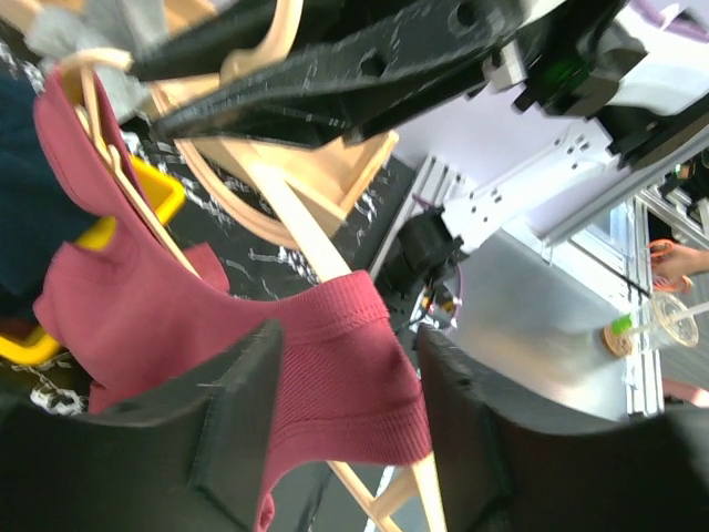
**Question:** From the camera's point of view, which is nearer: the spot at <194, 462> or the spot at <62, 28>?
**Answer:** That's the spot at <194, 462>.

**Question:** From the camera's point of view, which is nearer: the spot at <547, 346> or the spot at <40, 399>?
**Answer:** That's the spot at <40, 399>.

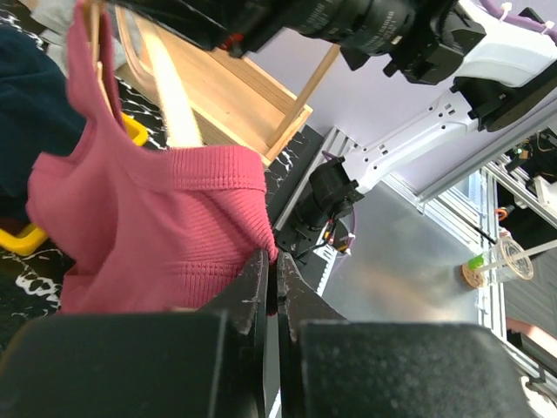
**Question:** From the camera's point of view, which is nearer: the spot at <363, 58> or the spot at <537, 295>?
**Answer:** That's the spot at <363, 58>.

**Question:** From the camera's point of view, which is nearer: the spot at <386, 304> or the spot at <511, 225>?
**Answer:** That's the spot at <386, 304>.

